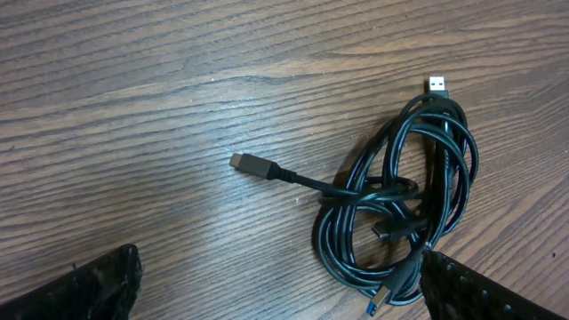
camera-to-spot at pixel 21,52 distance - 15.2 centimetres
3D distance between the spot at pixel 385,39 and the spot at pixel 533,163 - 18.7 centimetres
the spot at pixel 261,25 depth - 19.7 centimetres
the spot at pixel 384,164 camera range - 18.4 centimetres
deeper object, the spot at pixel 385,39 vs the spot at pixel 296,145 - The spot at pixel 385,39
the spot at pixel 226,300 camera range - 17.2 centimetres
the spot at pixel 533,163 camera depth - 26.9 centimetres
